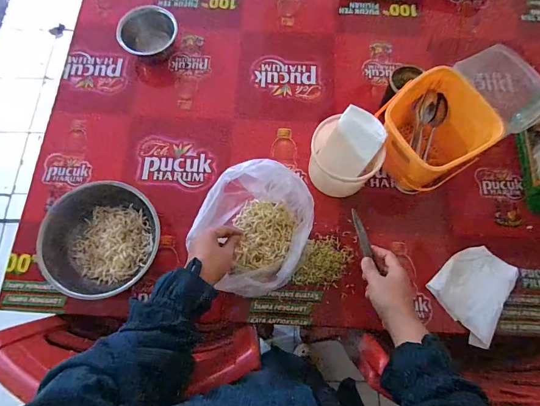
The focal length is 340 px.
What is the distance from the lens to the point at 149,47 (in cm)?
74.8

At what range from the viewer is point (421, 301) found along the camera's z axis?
1.992 feet

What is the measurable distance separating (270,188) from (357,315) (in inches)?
10.70

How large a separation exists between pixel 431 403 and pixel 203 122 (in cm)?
61.2

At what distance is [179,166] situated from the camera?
687 millimetres

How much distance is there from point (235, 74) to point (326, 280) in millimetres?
483

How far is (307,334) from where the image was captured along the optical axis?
1.22 meters

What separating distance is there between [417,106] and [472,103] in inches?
3.43

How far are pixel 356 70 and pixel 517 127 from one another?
13.11 inches

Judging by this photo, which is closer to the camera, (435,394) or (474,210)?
(435,394)

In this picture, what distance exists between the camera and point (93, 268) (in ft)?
1.98

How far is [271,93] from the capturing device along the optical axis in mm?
744

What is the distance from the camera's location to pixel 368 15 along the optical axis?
2.672ft

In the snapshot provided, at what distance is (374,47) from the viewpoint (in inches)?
30.52

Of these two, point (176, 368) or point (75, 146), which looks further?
point (75, 146)

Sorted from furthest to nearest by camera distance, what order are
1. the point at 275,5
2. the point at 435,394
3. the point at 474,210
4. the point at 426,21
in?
the point at 426,21
the point at 275,5
the point at 474,210
the point at 435,394

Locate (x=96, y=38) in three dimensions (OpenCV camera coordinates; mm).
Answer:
(-394, -373, 771)

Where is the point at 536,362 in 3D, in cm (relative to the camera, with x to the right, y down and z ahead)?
(46.9, 28.0, 59.8)

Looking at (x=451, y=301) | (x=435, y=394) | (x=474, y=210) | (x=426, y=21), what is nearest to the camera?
(x=435, y=394)

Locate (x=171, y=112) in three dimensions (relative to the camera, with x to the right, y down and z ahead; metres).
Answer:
(-0.209, -0.192, 0.725)

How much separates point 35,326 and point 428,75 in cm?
77.6

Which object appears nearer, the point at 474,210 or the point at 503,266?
the point at 503,266

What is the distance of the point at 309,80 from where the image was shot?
2.466 feet
